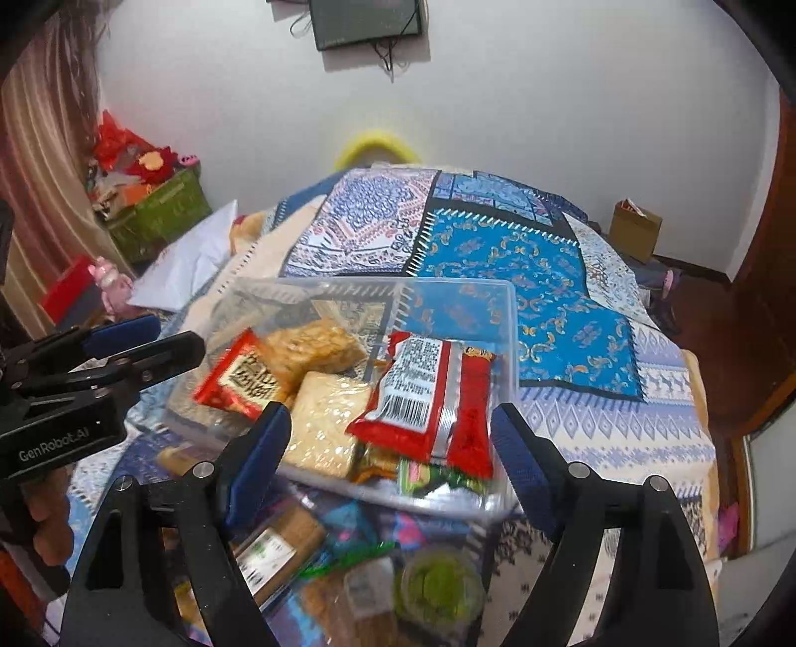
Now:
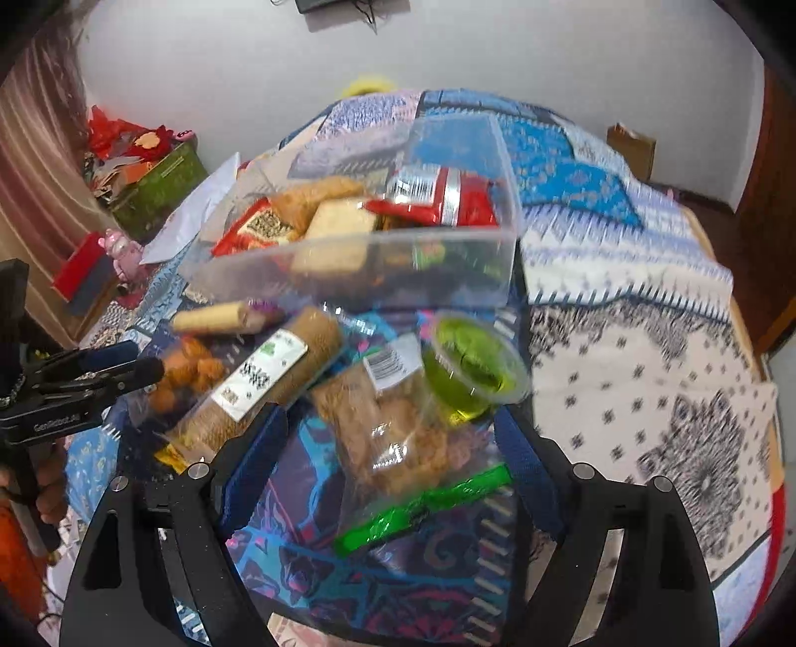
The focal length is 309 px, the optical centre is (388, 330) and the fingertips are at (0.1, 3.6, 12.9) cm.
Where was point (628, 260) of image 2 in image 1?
[615, 461]
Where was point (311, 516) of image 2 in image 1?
out of view
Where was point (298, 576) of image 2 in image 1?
out of view
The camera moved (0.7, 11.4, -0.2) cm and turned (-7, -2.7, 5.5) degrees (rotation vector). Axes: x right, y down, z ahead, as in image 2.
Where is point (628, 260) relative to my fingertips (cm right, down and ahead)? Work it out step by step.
Same point in image 1: (615, 461)
Lens distortion: too large to triangulate
Depth ≈ 17.3 cm
Right of the camera ≈ 17.7 cm
Down from the camera ≈ -5.2 cm
From the fingertips = (right, down, depth) − fingertips = (17.7, -5.2, 17.3) − (0.1, 3.6, 12.9) = (17.6, -8.8, 4.4) cm
Between the fingers? no
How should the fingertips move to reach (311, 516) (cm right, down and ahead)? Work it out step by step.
Same point in image 1: out of view, so can't triangulate
Depth ≈ 13.2 cm
Right of the camera ≈ -3.9 cm
Down from the camera ≈ 9.4 cm
From the fingertips = (right, down, depth) − fingertips = (-3.9, 9.4, 13.2) − (0.1, 3.6, 12.9) = (-4.0, 5.8, 0.3) cm
Between the fingers? no
